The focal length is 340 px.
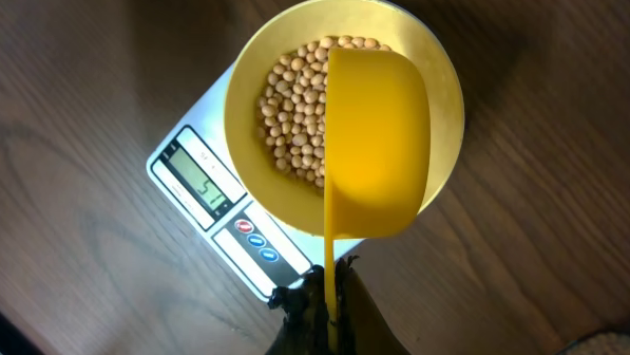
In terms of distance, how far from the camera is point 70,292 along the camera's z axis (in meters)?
0.332

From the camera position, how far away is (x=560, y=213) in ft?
0.773

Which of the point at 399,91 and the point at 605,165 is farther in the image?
the point at 605,165

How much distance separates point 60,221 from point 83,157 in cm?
6.9

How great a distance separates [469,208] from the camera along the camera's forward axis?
24.6 centimetres

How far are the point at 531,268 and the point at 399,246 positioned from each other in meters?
0.096

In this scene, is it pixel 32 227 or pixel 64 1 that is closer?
pixel 64 1

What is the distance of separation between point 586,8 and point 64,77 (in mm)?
382

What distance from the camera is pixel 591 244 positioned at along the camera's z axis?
23.6cm

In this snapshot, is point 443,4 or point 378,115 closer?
point 378,115

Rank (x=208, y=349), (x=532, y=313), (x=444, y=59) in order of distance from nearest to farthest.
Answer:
(x=444, y=59) < (x=532, y=313) < (x=208, y=349)

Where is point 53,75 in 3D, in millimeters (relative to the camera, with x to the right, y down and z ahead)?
(-216, -84, 283)

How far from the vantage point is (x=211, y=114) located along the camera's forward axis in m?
0.241

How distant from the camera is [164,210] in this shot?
29.3cm

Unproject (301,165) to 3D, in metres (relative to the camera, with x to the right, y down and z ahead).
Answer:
(-0.008, -0.007, 0.207)

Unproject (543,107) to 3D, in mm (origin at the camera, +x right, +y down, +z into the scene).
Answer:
(152, -47, 223)

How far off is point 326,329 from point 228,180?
0.198 meters

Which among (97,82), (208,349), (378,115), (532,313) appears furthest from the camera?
(208,349)

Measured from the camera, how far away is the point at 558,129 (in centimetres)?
22.4

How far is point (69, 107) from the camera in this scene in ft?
0.941

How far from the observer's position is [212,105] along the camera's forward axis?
23.9 centimetres

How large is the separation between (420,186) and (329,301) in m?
0.043

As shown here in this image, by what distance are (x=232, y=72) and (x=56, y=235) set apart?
271 mm
